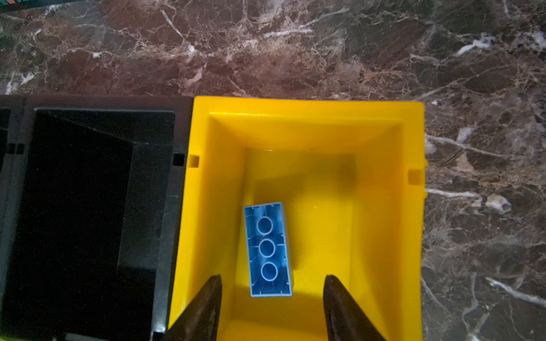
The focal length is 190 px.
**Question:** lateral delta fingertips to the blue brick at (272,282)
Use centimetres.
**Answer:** right: 0.2

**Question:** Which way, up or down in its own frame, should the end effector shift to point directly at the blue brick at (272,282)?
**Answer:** down

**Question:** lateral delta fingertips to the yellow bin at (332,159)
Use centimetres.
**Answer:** right: 5.6

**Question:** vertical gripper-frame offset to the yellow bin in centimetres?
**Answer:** up: 2.4

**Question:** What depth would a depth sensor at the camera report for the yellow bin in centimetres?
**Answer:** 16.8

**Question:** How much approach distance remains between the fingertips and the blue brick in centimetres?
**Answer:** 2.7

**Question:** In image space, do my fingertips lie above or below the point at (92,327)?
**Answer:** above

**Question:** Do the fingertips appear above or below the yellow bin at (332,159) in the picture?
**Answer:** below

